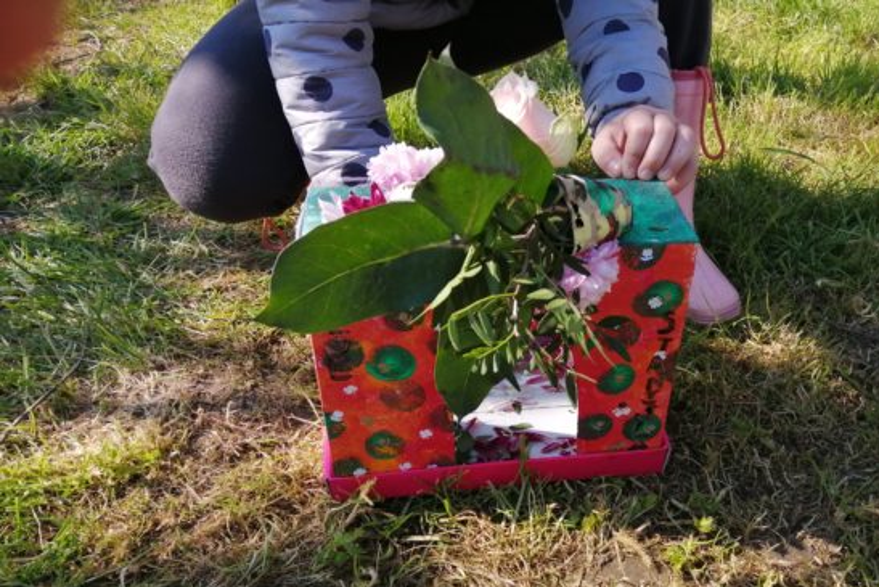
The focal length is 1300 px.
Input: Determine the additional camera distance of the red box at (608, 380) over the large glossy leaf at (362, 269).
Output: I'd say 15.7cm.
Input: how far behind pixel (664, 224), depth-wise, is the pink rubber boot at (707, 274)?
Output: It's 29.4cm deeper.
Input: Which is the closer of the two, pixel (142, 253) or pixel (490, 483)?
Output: The closer one is pixel (490, 483).
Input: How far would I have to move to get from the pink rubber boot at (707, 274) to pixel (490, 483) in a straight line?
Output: That's roughly 30.4cm.
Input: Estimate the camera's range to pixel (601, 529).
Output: Approximately 97.3cm.
